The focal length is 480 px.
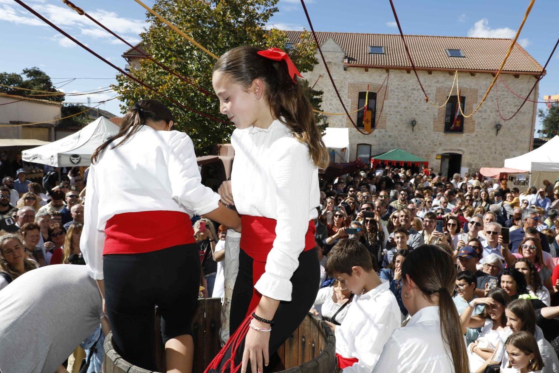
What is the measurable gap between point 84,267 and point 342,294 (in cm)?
226

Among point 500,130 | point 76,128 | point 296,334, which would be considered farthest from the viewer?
point 76,128

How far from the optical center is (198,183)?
2014 millimetres

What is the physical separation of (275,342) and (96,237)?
0.95 meters

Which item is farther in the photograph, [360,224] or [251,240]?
[360,224]

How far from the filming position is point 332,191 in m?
14.0

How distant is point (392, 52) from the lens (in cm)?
2961

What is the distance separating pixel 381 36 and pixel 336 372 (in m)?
32.2

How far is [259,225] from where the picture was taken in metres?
1.86

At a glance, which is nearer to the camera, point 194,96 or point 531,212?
point 531,212

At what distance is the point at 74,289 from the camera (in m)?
2.63

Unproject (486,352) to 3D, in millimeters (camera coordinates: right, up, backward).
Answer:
(1842, -1471, -4168)

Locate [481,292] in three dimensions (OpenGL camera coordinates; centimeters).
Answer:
(216, -113, -501)

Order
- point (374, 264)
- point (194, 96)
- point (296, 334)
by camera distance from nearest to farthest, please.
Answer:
1. point (296, 334)
2. point (374, 264)
3. point (194, 96)

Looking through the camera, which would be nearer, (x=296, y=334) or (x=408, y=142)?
(x=296, y=334)

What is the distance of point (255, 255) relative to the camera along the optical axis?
1892mm

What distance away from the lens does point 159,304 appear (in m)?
2.07

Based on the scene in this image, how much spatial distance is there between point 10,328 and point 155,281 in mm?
868

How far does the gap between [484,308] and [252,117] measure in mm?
3612

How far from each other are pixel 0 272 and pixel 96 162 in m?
2.88

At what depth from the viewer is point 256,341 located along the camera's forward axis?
1.73 m

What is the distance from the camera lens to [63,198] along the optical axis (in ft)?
31.6

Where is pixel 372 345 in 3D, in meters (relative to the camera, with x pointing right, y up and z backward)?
(0.55, -0.94, -2.82)
